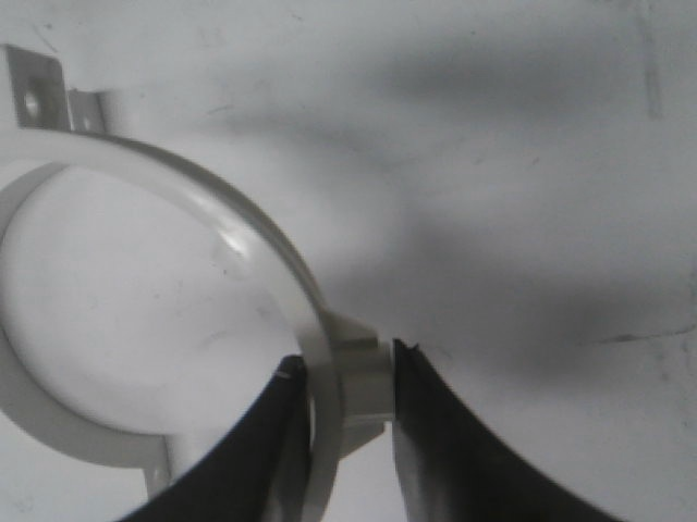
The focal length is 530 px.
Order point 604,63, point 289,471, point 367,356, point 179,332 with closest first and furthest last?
point 289,471 < point 367,356 < point 604,63 < point 179,332

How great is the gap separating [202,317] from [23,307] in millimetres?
68

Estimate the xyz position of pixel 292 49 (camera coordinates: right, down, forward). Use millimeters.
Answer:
(-18, -69, 186)

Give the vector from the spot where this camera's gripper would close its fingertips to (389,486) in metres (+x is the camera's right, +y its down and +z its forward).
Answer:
(0.015, 0.063, 0.098)

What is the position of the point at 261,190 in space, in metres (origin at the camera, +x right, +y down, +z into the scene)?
(-0.030, -0.021, 0.195)

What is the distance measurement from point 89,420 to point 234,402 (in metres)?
0.058

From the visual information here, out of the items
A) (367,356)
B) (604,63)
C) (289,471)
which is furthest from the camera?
(604,63)

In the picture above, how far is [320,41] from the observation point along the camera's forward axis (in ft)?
0.607

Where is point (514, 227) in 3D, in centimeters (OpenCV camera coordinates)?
(6.1, -0.7, 19.4)

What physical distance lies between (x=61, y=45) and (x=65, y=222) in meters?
0.062

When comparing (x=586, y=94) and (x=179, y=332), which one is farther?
(x=179, y=332)

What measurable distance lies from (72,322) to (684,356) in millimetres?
230

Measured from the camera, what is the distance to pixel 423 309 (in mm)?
201

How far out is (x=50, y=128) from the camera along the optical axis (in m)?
0.110

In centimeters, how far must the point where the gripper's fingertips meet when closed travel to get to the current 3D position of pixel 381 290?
8.6

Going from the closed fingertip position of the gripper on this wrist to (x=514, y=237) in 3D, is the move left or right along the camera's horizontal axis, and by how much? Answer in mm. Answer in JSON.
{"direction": "right", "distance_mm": 58}

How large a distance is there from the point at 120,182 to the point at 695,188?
204 millimetres

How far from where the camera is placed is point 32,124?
0.105m

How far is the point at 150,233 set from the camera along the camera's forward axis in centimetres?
19.9

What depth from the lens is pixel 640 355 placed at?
201mm

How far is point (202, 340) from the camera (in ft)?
0.674

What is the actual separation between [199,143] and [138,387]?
0.320ft

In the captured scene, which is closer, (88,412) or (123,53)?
(123,53)

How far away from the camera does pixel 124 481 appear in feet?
0.711

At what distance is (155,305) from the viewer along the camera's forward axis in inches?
8.02

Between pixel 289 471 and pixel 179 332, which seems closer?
pixel 289 471

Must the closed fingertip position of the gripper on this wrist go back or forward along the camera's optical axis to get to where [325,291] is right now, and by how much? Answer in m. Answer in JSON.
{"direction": "forward", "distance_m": 0.084}
